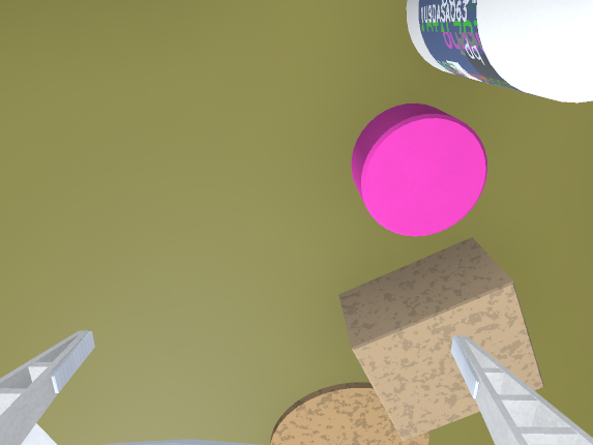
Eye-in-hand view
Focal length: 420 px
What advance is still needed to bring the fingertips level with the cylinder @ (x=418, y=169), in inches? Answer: Still 2.5 inches.
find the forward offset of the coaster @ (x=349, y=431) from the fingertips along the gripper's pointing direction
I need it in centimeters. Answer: That'd be 9.7 centimeters.
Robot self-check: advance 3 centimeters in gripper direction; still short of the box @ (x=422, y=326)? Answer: yep
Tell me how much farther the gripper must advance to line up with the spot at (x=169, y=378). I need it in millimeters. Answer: Close to 89 millimeters.
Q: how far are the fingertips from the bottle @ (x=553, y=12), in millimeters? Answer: Estimated at 97 millimeters.
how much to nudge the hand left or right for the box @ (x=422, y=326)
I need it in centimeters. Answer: Approximately 5.4 centimeters to the right.
